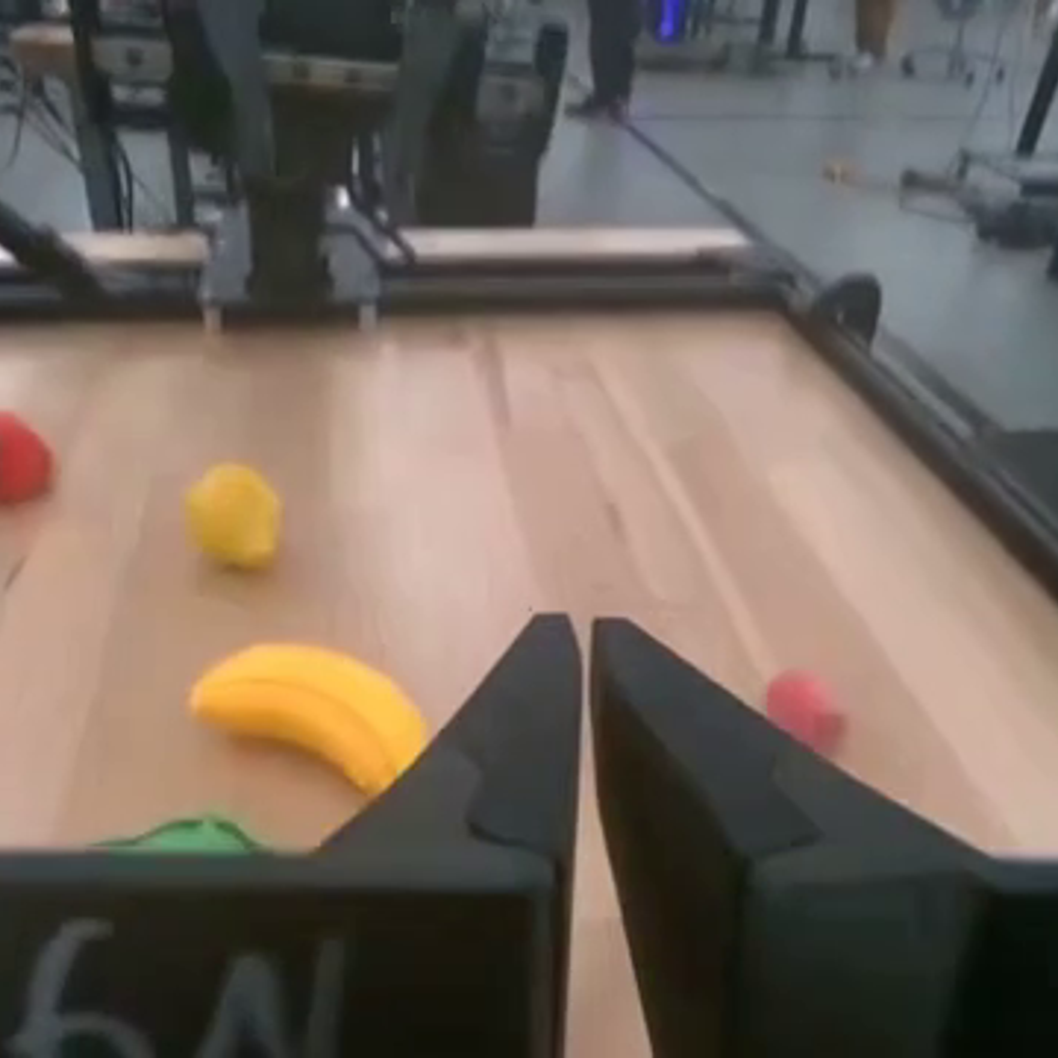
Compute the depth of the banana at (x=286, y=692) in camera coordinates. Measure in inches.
13.5

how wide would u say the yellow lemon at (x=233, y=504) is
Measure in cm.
4.1

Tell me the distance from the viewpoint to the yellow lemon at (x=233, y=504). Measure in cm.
42.9

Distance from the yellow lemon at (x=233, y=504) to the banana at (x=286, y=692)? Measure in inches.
4.6

